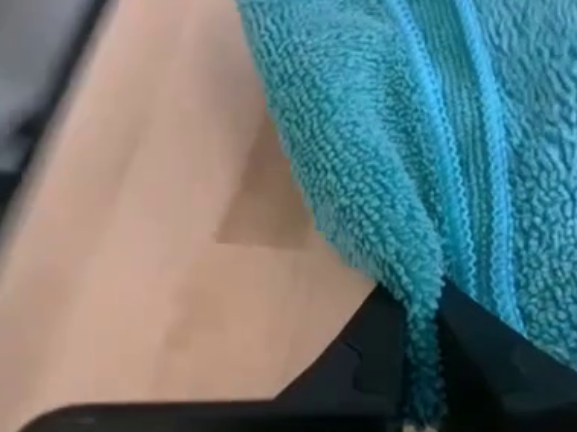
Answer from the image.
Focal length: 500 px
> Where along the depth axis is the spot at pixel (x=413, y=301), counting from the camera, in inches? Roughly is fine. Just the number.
4
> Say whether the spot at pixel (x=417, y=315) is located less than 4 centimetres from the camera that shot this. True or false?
false
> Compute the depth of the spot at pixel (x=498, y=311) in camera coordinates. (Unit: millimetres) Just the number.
100
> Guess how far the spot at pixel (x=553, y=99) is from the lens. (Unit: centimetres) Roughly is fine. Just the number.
11
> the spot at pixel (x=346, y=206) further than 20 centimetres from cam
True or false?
false
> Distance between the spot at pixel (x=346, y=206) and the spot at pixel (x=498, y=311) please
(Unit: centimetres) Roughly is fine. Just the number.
4
